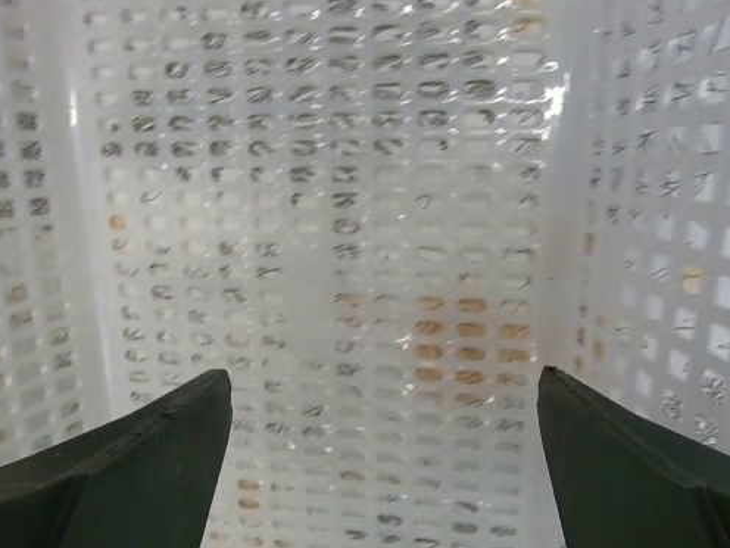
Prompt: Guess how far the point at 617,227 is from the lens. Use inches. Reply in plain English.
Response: Maybe 7.8 inches.

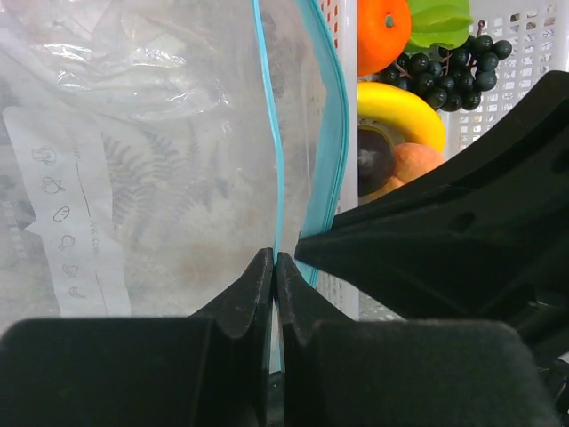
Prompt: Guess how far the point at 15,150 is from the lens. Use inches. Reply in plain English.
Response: Maybe 9.0 inches.

